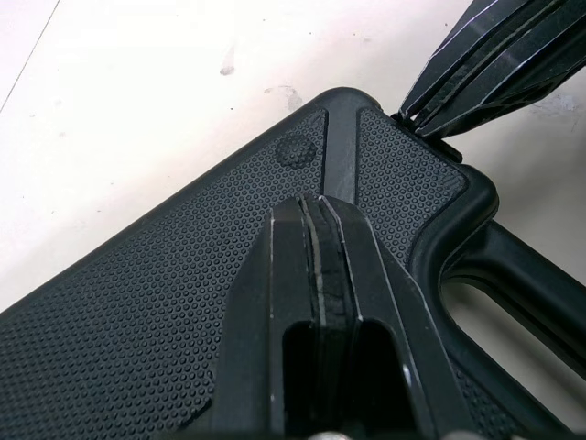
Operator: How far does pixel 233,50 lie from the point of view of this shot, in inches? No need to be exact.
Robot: ~10 inches.
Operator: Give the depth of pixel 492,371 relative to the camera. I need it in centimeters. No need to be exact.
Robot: ~8 centimeters.
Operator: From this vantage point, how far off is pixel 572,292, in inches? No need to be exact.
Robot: ~4 inches.
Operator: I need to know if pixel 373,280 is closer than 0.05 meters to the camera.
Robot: No.
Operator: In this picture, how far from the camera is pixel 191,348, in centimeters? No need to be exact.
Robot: ~10 centimeters.
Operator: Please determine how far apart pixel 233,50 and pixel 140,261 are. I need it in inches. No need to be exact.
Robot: ~7 inches.
